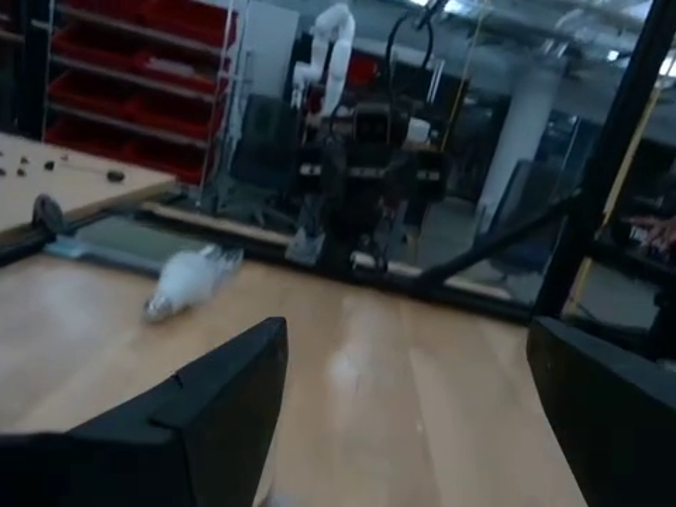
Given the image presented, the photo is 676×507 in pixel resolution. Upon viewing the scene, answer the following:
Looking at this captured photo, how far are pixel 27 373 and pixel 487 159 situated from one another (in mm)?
4703

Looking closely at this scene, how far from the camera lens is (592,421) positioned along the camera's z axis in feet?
0.255

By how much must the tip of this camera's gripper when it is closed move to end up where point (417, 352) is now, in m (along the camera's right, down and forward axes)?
(0.083, 0.104, 0.454)

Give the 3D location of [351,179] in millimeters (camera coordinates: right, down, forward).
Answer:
(18, -93, 577)

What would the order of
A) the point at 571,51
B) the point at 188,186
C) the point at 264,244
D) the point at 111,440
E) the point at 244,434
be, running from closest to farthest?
1. the point at 111,440
2. the point at 244,434
3. the point at 264,244
4. the point at 188,186
5. the point at 571,51

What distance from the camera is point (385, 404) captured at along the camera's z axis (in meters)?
0.438

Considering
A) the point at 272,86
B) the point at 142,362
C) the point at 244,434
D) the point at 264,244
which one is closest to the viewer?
the point at 244,434

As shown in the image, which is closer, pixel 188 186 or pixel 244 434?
pixel 244 434

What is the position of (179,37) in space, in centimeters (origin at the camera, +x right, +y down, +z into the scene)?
(-101.8, -139.6, 300.7)

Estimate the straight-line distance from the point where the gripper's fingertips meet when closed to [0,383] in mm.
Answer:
366

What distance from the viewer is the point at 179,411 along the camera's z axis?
64 millimetres

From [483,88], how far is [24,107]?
12.643ft

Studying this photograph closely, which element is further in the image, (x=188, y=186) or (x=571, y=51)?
(x=571, y=51)

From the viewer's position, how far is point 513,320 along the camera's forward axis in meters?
0.744

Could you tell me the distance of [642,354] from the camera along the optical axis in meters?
0.739

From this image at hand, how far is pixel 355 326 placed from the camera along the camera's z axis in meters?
0.599

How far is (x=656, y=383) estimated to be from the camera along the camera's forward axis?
0.221ft

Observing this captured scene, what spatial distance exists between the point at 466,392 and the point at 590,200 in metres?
0.381

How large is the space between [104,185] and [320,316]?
59.7 centimetres

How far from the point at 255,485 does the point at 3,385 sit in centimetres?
35.1

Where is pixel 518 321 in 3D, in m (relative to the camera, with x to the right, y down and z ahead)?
(0.304, 0.115, 0.745)

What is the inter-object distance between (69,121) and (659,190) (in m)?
5.198

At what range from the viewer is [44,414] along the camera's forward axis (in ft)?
1.077

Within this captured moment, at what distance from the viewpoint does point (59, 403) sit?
342 millimetres

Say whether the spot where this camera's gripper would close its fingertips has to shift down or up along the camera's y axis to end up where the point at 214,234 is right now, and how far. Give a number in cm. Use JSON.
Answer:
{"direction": "up", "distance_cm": 5.1}

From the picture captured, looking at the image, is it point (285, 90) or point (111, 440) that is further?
point (285, 90)

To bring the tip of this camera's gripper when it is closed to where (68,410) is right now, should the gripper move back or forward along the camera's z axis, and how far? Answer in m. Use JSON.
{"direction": "forward", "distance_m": 0.229}
